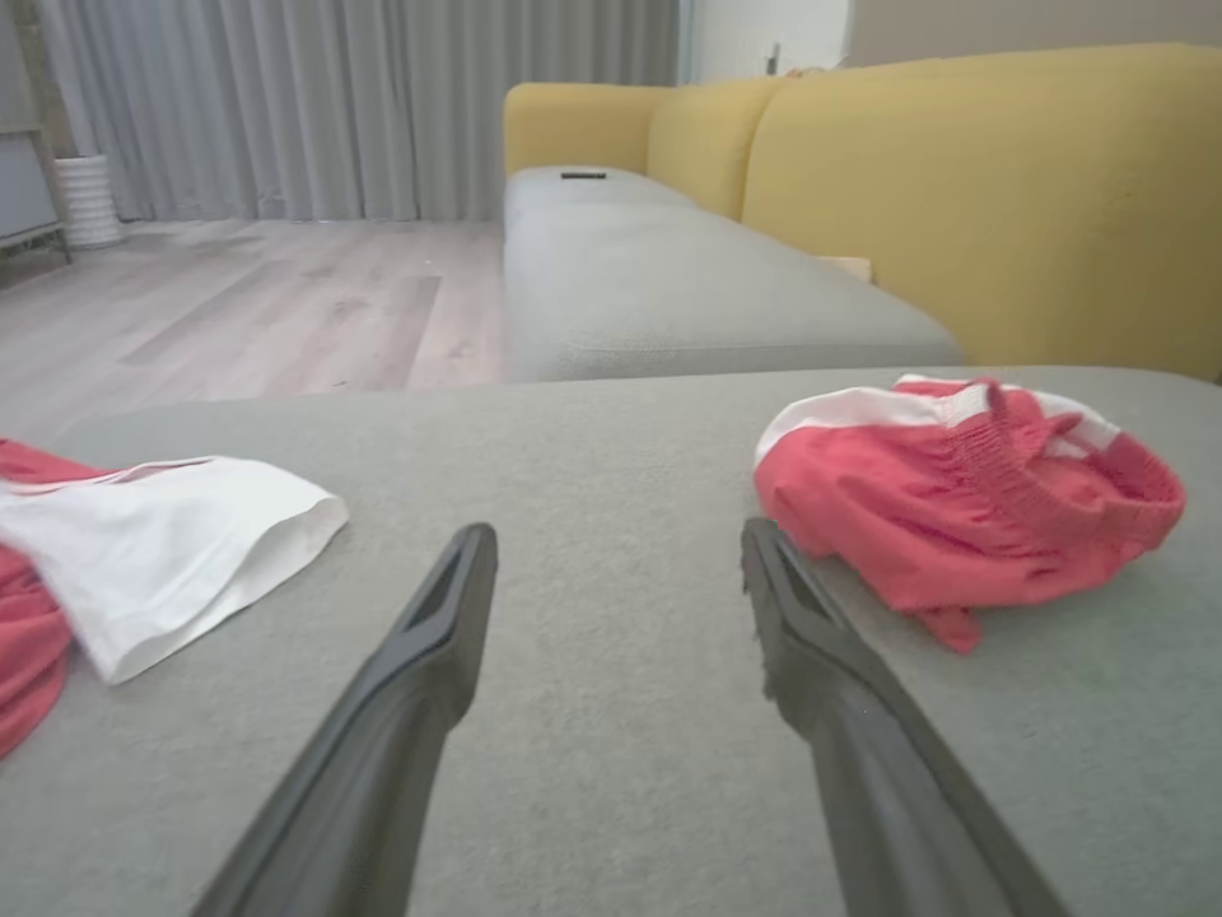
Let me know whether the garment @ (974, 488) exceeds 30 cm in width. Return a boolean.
False
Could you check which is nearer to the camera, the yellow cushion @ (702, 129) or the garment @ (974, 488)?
The garment
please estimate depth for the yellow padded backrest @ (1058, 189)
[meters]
Roughly 0.703 m
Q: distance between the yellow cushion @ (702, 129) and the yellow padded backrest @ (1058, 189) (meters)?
Roughly 1.503 m
